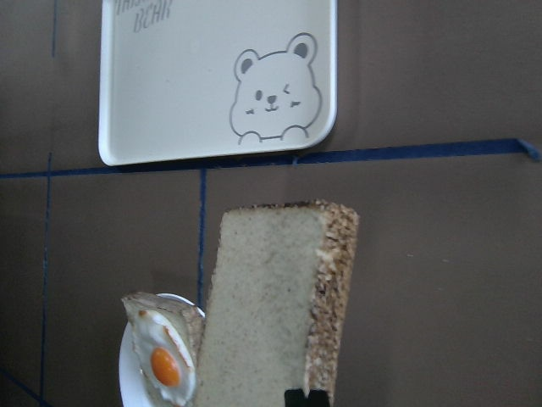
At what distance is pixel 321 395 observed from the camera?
130mm

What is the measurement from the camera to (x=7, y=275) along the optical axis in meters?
0.795

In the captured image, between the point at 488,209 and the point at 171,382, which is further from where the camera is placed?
the point at 171,382

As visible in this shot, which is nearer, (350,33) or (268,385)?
(268,385)

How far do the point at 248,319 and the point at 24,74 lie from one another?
0.863 meters

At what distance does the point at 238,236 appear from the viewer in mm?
163

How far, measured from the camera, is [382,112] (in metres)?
0.319

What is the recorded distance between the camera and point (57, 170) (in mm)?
677

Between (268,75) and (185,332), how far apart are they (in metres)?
0.267

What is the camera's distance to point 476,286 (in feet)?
0.891

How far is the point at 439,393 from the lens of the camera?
282mm

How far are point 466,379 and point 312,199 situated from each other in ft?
0.594

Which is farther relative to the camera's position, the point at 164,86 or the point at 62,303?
the point at 62,303

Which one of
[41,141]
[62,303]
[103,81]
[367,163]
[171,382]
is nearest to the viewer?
[367,163]

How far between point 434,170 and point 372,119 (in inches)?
2.64

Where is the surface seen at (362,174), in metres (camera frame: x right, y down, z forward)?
(0.076, -0.023, 0.328)

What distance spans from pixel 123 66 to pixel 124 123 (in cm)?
8.7

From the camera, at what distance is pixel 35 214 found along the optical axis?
725 millimetres

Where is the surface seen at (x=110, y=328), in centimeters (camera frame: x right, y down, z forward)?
(-22.7, 17.7, 55.0)

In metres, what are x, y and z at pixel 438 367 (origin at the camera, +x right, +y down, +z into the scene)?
(0.121, 0.120, 0.284)

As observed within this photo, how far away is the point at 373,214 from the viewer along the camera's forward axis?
12.63 inches

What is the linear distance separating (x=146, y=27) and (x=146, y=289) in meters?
0.353

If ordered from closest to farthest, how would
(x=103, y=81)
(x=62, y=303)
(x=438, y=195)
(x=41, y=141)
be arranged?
(x=438, y=195)
(x=103, y=81)
(x=62, y=303)
(x=41, y=141)
